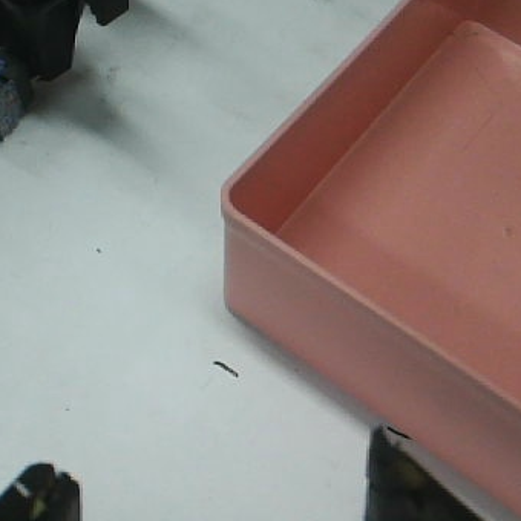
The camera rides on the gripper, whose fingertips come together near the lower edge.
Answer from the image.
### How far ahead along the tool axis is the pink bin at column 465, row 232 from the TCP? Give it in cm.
roughly 34.6 centimetres

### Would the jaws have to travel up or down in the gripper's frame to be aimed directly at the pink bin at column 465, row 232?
down

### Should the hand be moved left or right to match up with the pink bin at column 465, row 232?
right

